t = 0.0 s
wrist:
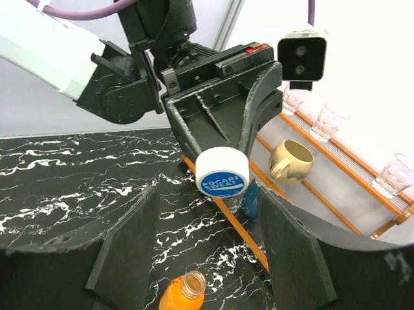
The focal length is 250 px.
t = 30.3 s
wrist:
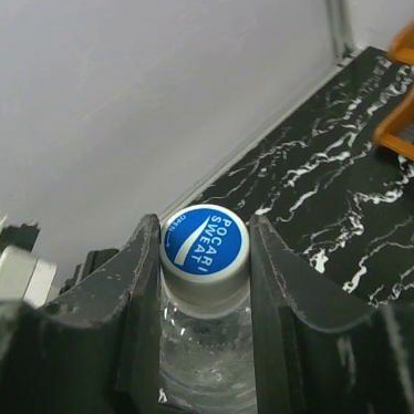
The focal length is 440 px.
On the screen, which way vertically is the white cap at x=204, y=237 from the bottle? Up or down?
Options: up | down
up
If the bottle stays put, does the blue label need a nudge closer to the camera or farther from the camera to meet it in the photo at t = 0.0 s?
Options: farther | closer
farther
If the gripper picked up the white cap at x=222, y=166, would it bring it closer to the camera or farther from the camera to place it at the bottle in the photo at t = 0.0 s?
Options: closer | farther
farther
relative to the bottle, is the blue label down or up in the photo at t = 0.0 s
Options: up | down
up
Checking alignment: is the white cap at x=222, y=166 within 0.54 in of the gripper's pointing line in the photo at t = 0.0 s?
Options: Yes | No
No
